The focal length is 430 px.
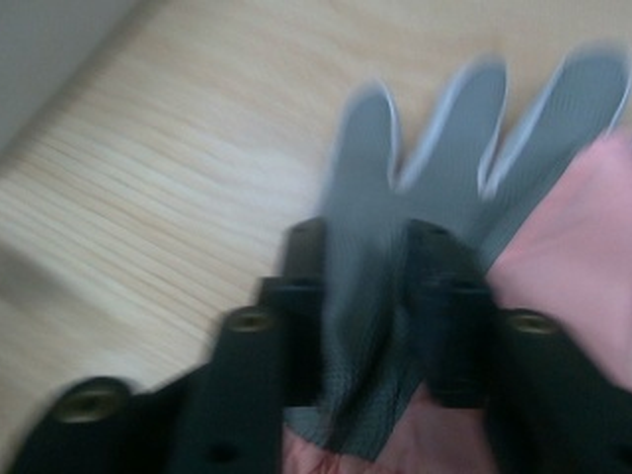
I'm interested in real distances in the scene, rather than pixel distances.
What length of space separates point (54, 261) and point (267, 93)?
115 mm

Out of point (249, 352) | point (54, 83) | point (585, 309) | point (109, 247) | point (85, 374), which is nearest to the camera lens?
point (249, 352)

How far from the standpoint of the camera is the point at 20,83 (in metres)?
0.189

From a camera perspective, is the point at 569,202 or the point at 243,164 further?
the point at 243,164

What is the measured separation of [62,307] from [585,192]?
0.186 metres

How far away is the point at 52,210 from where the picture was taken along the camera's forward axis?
18.5cm

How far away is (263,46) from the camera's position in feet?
0.685

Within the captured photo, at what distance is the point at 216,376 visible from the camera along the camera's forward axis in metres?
0.059

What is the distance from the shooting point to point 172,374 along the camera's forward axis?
0.485ft

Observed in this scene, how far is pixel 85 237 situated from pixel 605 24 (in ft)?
0.789

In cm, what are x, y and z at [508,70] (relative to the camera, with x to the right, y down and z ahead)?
(8.3, -7.2, 18.2)

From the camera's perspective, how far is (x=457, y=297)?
0.243 feet

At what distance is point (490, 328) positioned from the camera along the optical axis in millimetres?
73

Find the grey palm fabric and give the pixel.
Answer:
(366, 326)

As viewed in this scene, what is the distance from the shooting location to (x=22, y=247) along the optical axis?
0.589ft

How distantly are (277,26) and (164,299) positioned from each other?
14.4 cm

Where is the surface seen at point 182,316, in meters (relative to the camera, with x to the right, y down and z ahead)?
(-0.048, 0.029, 0.156)

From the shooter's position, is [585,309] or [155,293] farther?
[155,293]
